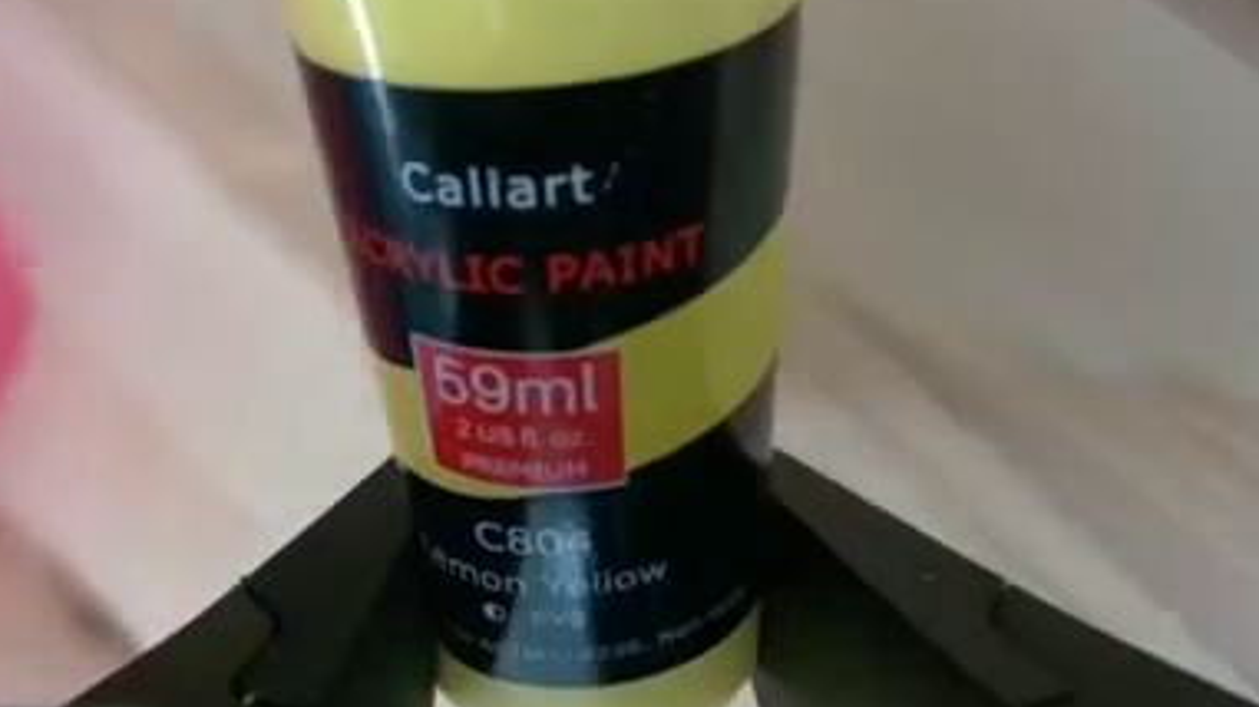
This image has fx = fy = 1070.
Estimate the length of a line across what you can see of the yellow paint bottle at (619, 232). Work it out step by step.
Physical size ≈ 2.9 cm
Opposite edges: (342, 232), (781, 232)
Size in pixels = 781 - 342 = 439 px
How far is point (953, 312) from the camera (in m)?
0.120
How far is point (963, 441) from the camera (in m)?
0.123
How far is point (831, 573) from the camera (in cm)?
8.0
